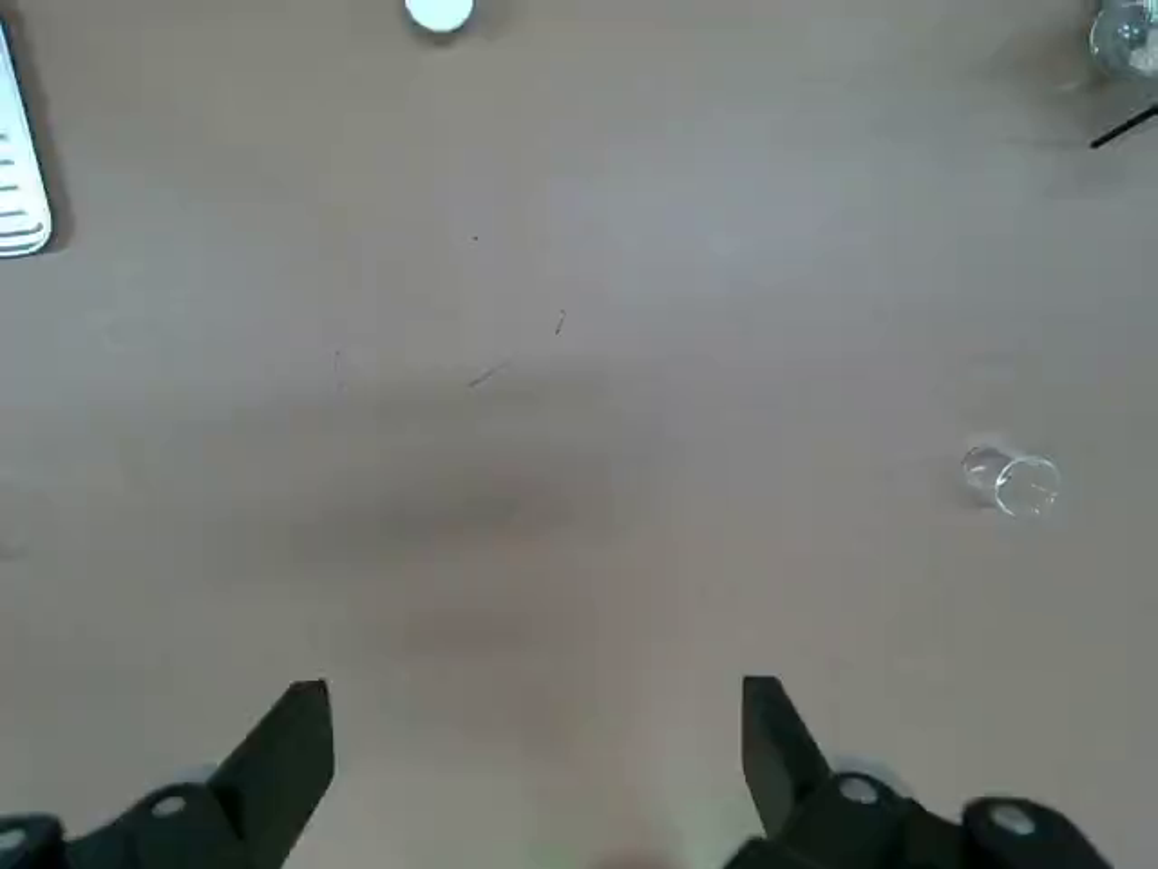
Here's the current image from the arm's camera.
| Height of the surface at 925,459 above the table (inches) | 0.0 |
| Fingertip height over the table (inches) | 18.0 |
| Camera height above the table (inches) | 23.6 |
